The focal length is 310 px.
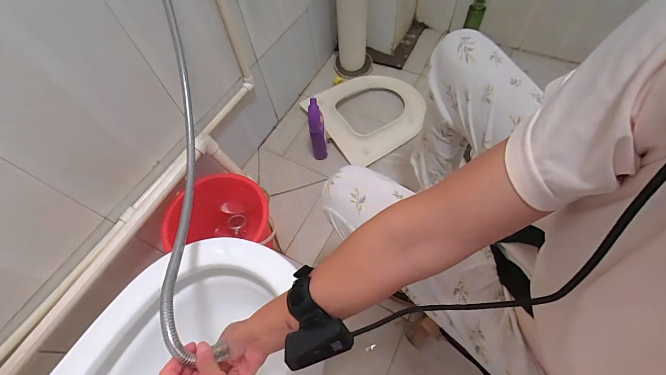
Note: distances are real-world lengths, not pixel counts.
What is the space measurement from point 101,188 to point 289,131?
0.677 meters

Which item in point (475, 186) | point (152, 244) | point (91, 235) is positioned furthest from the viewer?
point (152, 244)

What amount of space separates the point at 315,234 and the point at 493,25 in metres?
1.202

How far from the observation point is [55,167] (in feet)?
1.873

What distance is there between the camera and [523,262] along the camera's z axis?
1.314 feet

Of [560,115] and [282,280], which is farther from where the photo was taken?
[282,280]

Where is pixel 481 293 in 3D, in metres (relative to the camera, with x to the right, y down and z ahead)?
(0.198, 0.142, 0.409)

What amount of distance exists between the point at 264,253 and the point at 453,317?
30.6 centimetres

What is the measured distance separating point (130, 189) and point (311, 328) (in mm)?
629

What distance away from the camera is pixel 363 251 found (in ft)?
1.017

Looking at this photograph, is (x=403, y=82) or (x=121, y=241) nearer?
(x=121, y=241)

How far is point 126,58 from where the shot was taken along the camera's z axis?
607mm

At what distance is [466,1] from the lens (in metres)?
1.532

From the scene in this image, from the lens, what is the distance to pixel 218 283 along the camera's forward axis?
569 millimetres

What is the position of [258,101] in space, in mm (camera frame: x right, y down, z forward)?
(-254, -291, 1040)

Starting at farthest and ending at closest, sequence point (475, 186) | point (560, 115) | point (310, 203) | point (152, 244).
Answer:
point (310, 203) → point (152, 244) → point (475, 186) → point (560, 115)

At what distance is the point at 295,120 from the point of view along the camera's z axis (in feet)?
4.031

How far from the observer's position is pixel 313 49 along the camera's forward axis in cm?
128.2

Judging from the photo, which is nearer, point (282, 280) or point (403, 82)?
point (282, 280)

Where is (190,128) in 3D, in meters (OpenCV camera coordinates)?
(-0.248, -0.103, 0.534)

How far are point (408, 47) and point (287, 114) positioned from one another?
730 mm

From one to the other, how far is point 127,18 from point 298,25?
26.43 inches

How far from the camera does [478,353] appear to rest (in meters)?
0.412
